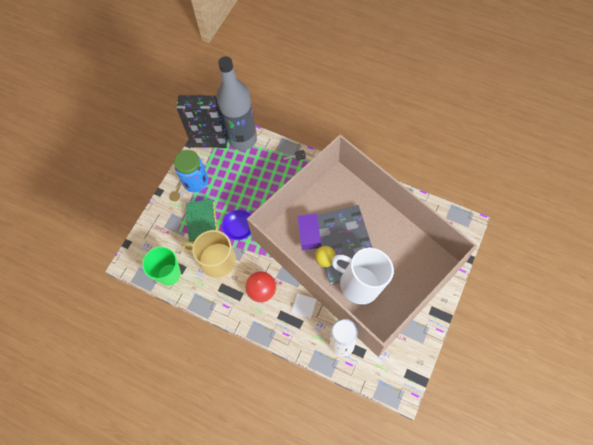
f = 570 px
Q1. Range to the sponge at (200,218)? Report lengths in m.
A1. 1.36

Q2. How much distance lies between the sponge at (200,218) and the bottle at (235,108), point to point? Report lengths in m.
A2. 0.28

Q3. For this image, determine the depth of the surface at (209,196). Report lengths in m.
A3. 1.42

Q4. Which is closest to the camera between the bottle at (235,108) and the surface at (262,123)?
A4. bottle at (235,108)

